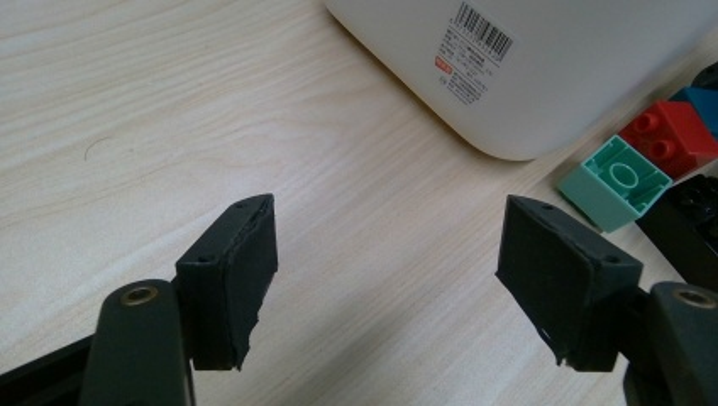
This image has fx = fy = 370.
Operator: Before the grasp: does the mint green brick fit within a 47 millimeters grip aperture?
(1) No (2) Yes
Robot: (2) Yes
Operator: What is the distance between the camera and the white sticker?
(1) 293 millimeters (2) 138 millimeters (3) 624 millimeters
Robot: (2) 138 millimeters
